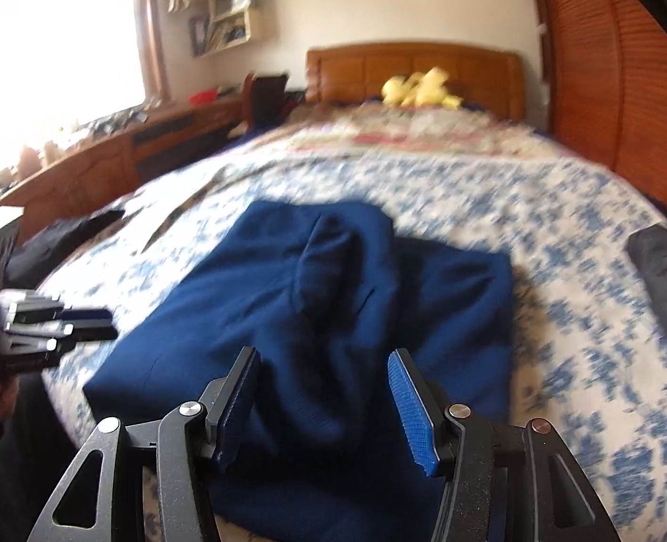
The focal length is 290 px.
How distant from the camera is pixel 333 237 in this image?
277mm

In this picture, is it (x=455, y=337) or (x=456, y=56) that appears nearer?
(x=455, y=337)

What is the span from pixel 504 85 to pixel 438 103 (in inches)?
21.10

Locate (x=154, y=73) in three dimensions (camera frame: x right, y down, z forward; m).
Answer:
(-1.253, -1.421, 1.415)

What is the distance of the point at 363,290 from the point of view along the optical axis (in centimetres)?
21.4

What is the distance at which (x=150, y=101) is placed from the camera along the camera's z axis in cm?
150.4

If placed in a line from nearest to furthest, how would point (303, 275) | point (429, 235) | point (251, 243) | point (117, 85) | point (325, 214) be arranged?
point (303, 275) → point (251, 243) → point (325, 214) → point (429, 235) → point (117, 85)

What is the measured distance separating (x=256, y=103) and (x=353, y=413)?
5.116 ft

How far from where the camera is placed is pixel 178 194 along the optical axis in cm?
67.1

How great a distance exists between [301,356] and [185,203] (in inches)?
21.57

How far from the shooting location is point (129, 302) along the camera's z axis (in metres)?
0.29

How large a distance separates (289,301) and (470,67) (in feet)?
6.43

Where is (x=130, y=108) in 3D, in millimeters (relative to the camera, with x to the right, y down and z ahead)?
(-1295, -1065, 1315)

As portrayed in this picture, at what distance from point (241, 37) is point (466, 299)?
91.31 inches

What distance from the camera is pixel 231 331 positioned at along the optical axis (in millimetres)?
173

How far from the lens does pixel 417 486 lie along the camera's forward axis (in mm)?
112

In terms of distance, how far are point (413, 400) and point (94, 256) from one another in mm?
598

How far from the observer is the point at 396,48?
1456 millimetres

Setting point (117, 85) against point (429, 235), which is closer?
point (429, 235)

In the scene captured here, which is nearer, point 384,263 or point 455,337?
point 455,337

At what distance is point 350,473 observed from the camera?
12.0cm

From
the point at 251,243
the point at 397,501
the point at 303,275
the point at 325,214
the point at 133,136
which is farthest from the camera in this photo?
the point at 133,136

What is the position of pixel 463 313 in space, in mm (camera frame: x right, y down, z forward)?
(100, 32, 207)
